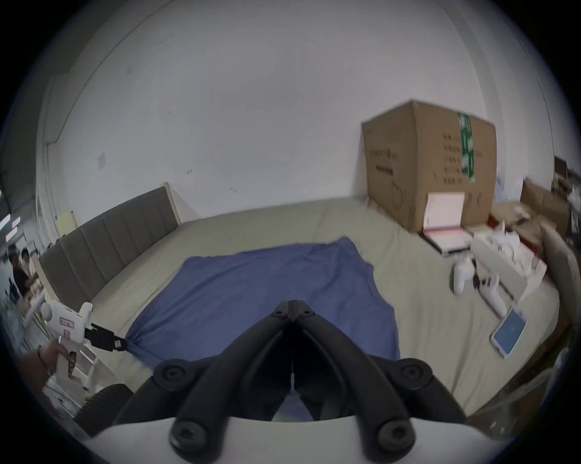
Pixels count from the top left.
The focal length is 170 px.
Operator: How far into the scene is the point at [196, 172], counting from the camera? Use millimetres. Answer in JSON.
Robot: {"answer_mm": 1114}
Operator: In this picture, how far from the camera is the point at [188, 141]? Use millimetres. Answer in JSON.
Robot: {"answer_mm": 1012}
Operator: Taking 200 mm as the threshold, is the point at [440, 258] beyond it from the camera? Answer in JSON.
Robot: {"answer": true}
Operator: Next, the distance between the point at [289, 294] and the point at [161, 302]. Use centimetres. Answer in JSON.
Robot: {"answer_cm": 41.3}
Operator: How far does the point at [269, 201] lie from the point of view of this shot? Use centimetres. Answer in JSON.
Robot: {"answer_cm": 117.5}
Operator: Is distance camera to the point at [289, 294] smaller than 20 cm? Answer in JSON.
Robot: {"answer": false}
